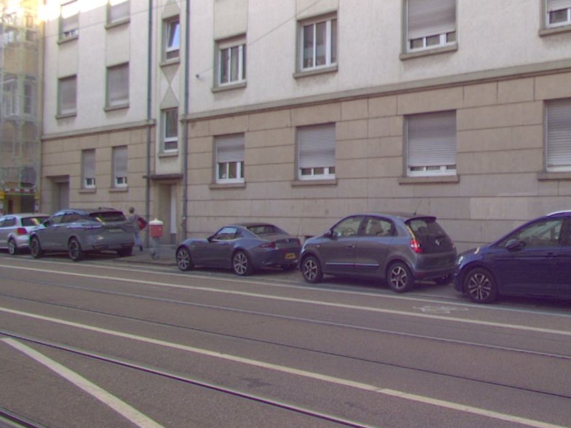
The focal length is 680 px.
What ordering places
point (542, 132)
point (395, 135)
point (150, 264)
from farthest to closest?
point (150, 264)
point (395, 135)
point (542, 132)

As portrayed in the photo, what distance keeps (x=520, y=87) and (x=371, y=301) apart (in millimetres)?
6714

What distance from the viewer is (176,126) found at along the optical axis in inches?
1005

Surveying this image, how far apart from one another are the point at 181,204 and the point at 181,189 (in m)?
0.56

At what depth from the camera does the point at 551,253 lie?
10544 millimetres

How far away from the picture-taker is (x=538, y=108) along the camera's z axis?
14.9 meters

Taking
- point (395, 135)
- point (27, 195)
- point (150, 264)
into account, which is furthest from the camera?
point (27, 195)

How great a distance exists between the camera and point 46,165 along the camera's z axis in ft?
109

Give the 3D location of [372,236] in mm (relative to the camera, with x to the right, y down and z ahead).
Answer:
(1783, 459, 13842)

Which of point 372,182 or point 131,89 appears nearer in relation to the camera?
point 372,182

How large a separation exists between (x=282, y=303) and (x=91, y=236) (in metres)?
12.3

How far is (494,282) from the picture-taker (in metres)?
11.4

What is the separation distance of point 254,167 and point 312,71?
3612 mm

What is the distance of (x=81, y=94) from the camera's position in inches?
1216

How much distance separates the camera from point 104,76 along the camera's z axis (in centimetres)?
2946

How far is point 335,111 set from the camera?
19.7 meters

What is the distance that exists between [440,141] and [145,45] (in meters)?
14.4

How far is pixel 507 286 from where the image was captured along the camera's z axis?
36.8ft

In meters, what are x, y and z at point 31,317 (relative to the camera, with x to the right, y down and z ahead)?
(-3.45, 1.38, 10.22)

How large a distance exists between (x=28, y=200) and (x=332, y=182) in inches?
789

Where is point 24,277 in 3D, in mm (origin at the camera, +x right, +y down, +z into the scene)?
(-5951, 1429, 17200)

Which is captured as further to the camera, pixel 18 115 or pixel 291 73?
pixel 18 115
